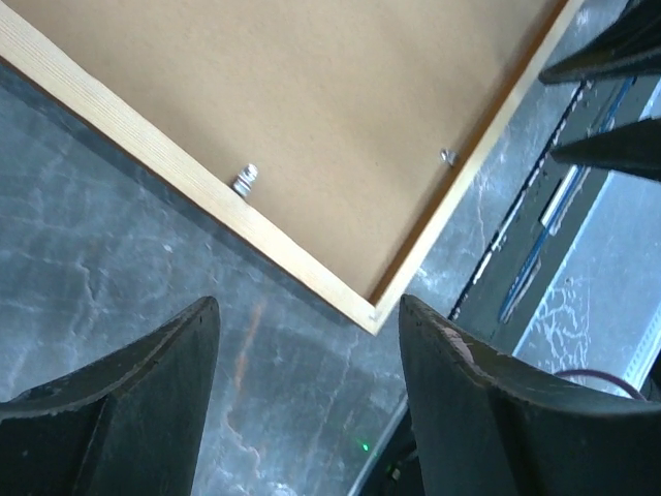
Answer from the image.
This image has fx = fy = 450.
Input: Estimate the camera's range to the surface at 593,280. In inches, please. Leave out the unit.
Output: 20.5
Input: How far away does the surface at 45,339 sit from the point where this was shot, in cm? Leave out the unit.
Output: 18.7
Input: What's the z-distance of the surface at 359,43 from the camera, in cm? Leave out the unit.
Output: 23.5
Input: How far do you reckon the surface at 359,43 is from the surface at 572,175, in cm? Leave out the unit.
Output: 29.5
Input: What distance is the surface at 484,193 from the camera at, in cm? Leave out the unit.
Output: 35.5
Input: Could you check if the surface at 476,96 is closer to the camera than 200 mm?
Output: nope
